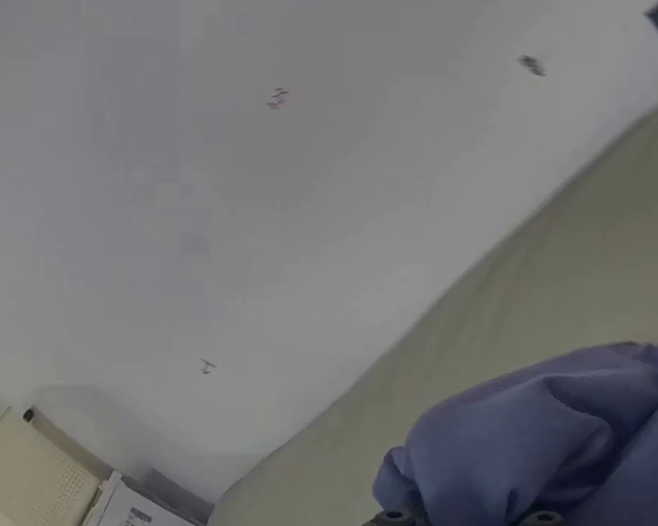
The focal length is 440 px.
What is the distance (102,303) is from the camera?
1108 mm

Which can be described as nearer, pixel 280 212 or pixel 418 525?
pixel 418 525

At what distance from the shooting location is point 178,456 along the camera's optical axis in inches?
52.61

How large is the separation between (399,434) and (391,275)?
36.4 cm

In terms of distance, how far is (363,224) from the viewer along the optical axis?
82.8 centimetres

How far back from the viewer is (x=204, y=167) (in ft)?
2.843

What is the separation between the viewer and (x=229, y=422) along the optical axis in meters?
1.179

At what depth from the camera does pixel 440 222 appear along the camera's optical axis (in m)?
0.784

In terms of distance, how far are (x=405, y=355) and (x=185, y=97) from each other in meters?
0.646

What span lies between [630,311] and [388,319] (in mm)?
601

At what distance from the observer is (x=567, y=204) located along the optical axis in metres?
0.575

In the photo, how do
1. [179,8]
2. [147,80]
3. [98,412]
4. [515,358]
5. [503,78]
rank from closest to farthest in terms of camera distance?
1. [515,358]
2. [503,78]
3. [179,8]
4. [147,80]
5. [98,412]

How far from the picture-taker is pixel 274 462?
1.019 meters

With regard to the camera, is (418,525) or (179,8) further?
(179,8)

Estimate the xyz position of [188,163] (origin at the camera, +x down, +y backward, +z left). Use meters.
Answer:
(-0.201, -0.872, 0.295)

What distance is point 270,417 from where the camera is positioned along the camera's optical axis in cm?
112.5

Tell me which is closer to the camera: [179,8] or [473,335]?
[473,335]

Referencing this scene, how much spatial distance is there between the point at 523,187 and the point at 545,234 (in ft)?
0.575

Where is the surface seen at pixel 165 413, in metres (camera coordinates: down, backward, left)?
(0.429, -1.244, 0.520)

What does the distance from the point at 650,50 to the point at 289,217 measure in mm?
735

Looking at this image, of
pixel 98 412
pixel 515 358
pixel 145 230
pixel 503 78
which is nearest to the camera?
pixel 515 358

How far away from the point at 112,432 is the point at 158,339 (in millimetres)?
565

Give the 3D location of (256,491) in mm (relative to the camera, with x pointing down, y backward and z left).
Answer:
(549, -997, 213)
